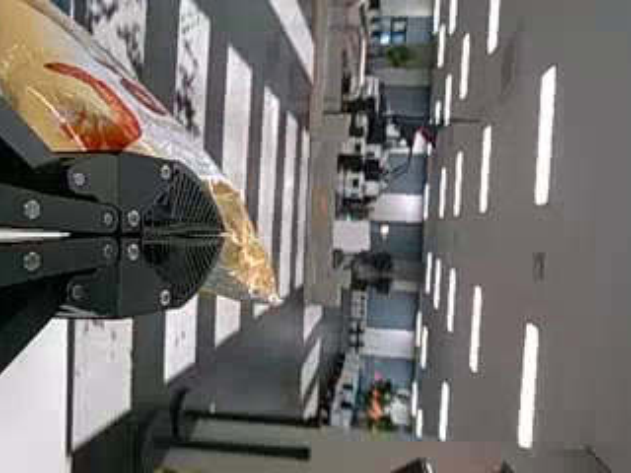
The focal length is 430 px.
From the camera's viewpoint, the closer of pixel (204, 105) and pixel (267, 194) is pixel (204, 105).
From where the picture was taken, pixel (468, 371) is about 6.55 m away.
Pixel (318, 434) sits 2.97 m from the camera.
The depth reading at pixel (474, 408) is 6.00 m.
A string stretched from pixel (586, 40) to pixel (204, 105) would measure 2.94 m.
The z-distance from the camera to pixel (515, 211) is 4.71 m.
